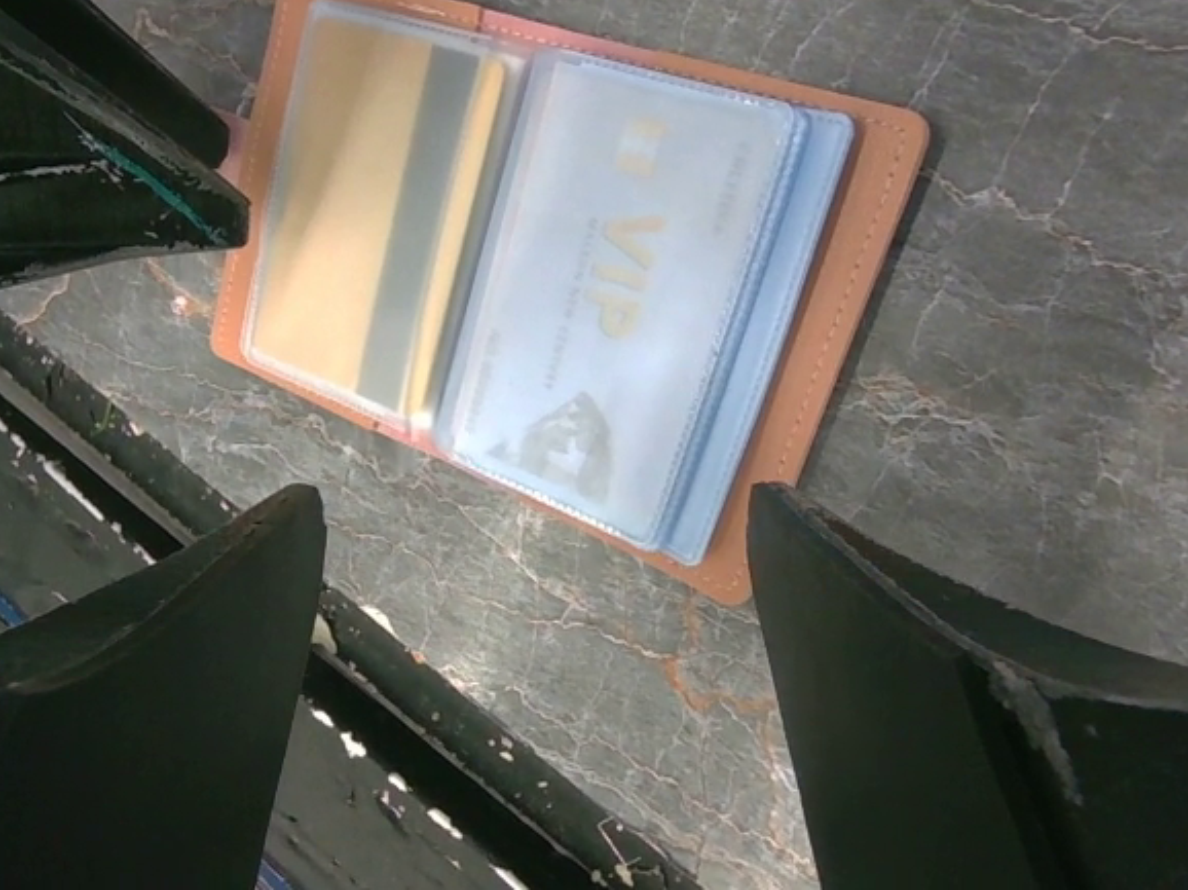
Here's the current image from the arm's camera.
Prompt: If the image were flipped so that left becomes right, which side of the gold credit card at column 397, row 83 would the pale VIP card at column 627, row 231 be on, left or right?
Response: Left

Prompt: If a tracker's offset is estimated x minus true x (rightward positive), and it put the estimate on the pale VIP card at column 627, row 231 when the truth was the gold credit card at column 397, row 83, is the offset positive or negative?
Response: Positive

Prompt: If pixel rows were numbered from the bottom of the photo upward, which of the gold credit card at column 397, row 83 or the pale VIP card at column 627, row 231 would sit on a lower-numbered row?
Response: The pale VIP card

